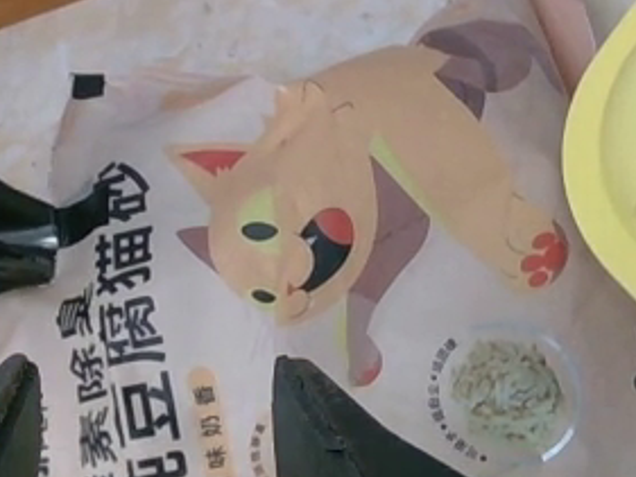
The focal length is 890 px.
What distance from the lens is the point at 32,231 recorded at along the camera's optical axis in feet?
1.261

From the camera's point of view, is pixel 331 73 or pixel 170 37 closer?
pixel 331 73

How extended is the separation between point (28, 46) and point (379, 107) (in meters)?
0.334

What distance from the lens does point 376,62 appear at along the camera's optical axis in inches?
14.26

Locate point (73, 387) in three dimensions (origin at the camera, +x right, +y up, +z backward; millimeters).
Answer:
(-104, -63, -366)

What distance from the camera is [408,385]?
33.6cm

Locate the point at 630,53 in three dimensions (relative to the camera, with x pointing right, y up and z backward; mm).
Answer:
(100, 60, -307)

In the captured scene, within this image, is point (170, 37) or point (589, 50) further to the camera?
point (170, 37)

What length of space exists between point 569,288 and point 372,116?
0.094 meters

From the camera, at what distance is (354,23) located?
47.1cm

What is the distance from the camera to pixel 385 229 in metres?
0.341

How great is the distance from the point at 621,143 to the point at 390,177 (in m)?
0.084

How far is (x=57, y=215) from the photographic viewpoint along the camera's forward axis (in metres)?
0.380

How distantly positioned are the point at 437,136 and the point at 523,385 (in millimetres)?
95

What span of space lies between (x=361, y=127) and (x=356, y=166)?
15 millimetres

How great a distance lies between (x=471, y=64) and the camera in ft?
1.172

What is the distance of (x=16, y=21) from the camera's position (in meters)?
0.592

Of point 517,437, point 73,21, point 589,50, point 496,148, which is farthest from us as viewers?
point 73,21

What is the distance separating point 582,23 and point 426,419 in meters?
0.175

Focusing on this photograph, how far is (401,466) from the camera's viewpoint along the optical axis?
3.85 inches

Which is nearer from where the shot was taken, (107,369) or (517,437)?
(517,437)

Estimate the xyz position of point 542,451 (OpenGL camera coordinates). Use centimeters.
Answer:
(7.5, -7.3, -31.6)

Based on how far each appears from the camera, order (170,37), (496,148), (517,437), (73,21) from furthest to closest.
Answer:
(73,21), (170,37), (496,148), (517,437)
